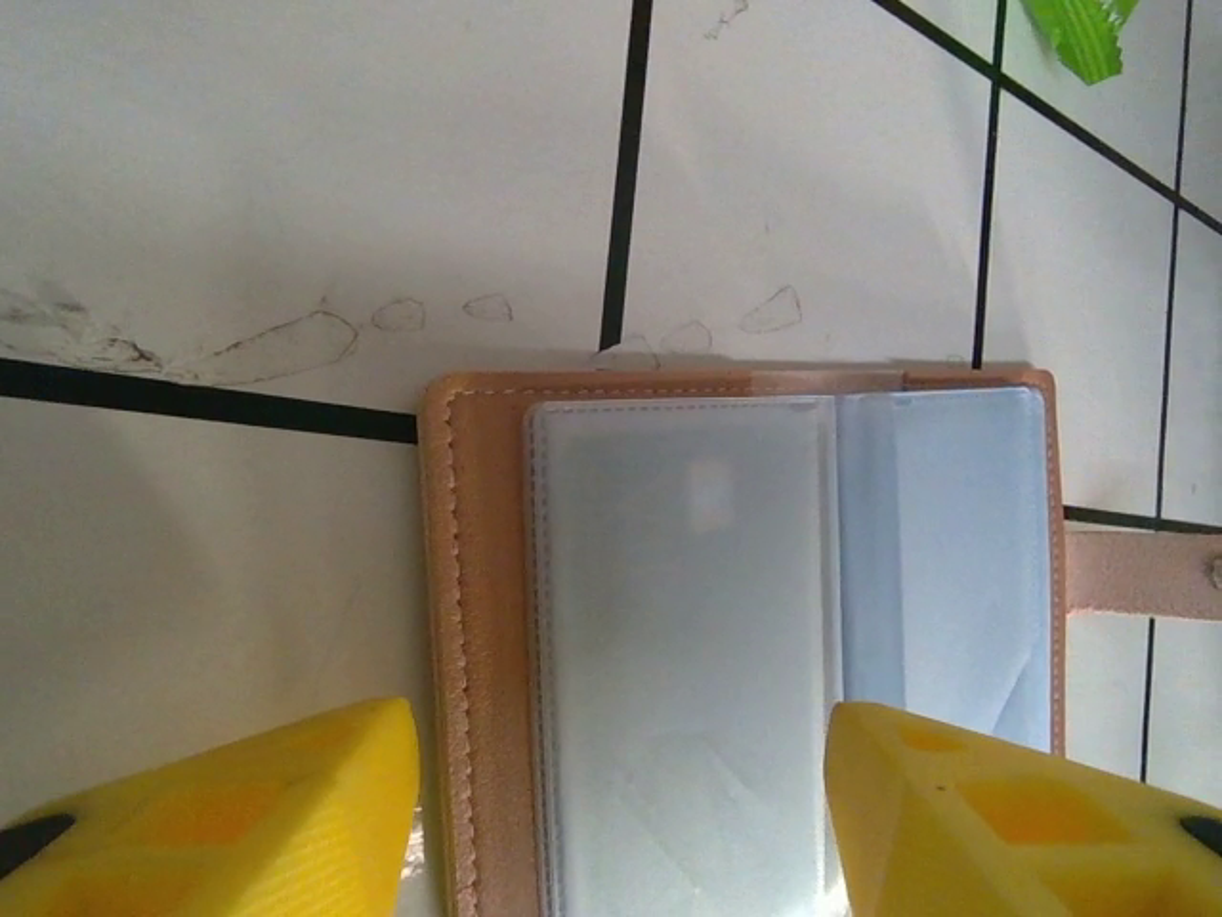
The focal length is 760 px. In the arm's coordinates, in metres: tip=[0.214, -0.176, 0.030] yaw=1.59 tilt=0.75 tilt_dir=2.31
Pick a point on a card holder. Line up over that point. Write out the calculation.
Card holder: pixel (669, 633)
Where the gripper would land: (560, 708)
Gap right in the image ≈ 0.018 m
Gap up in the image ≈ 0.009 m
Image right, in the arm's axes = (cos(yaw), sin(yaw)) = (cos(1.59), sin(1.59)) = (-0.019, 1.000)
Image up, in the arm's axes = (-sin(yaw), cos(yaw)) = (-1.000, -0.019)
Move = gap right * image right + gap up * image up = 0.018 * (-0.019, 1.000) + 0.009 * (-1.000, -0.019) = (-0.009, 0.018) m
New position = tip + move = (0.214, -0.176) + (-0.009, 0.018) = (0.205, -0.158) m
Length of the move = sqrt((-0.009)^2 + 0.018^2) = 0.02012 m
Lined up already (within 0.02 m)? 0.02012 >= 0.02, so no
